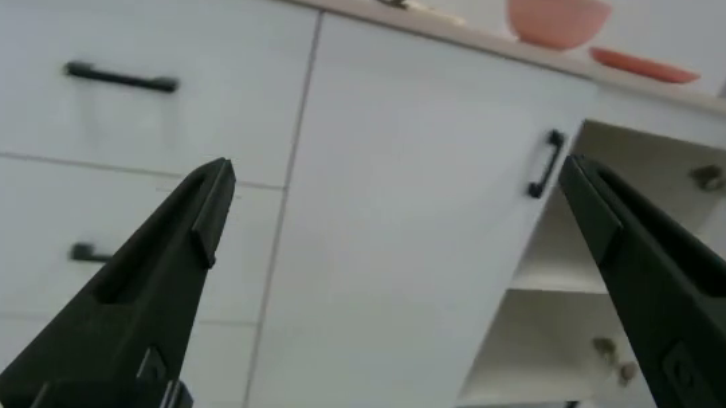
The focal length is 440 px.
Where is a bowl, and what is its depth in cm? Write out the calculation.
Position in the image: (556, 18)
Edges: (507, 7), (598, 29)
Apparent size = √((598 - 507)² + (29 - 7)²) = 94 px
Physical size ≈ 12.8 cm
Distance from the camera = focal length × physical size / apparent size = 440 × 12.8 / 94 = 59.9 cm
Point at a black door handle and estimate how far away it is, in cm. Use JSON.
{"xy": [82, 251], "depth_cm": 52.9}
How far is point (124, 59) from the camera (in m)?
0.466
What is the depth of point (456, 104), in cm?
56.6
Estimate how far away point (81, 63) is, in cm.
45.8
